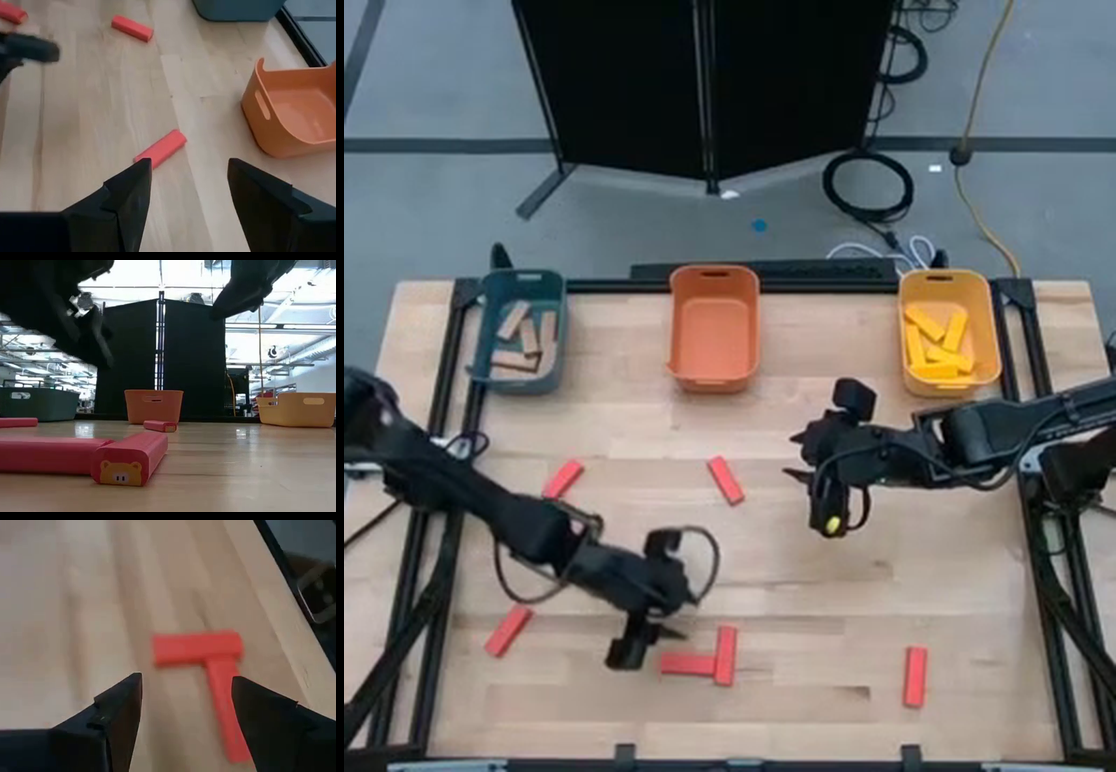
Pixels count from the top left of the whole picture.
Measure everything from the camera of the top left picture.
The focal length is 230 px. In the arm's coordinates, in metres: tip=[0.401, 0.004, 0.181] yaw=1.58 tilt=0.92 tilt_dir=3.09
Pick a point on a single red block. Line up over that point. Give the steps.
Single red block: pixel (159, 148)
Going straight down, the gripper lands at: (165, 226)
Error right in the picture ≈ -0.010 m
Error up in the picture ≈ 0.093 m
Picture right, in the arm's axes = (cos(yaw), sin(yaw)) = (cos(1.58), sin(1.58)) = (-0.009, 1.000)
Picture up, in the arm's axes = (-sin(yaw), cos(yaw)) = (-1.000, -0.009)
Move = error right × picture right + error up × picture up = -0.010 × (-0.009, 1.000) + 0.093 × (-1.000, -0.009) = (-0.093, -0.011) m
New position = tip + move = (0.401, 0.004) + (-0.093, -0.011) = (0.308, -0.007) m
Length of the move = √((-0.093)² + (-0.011)²) = 0.094 m
Lined up before the move (within 0.02 m)? 0.094 ≥ 0.02, so no
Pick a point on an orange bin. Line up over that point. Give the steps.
Orange bin: pixel (321, 105)
Going straight down, the gripper lands at: (165, 226)
Error right in the picture ≈ 0.274 m
Error up in the picture ≈ 0.204 m
Picture right, in the arm's axes = (cos(yaw), sin(yaw)) = (cos(1.58), sin(1.58)) = (-0.009, 1.000)
Picture up, in the arm's axes = (-sin(yaw), cos(yaw)) = (-1.000, -0.009)
Move = error right × picture right + error up × picture up = 0.274 × (-0.009, 1.000) + 0.204 × (-1.000, -0.009) = (-0.206, 0.272) m
New position = tip + move = (0.401, 0.004) + (-0.206, 0.272) = (0.195, 0.276) m
Length of the move = √((-0.206)² + 0.272²) = 0.341 m
Lined up before the move (within 0.02 m)? 0.341 ≥ 0.02, so no
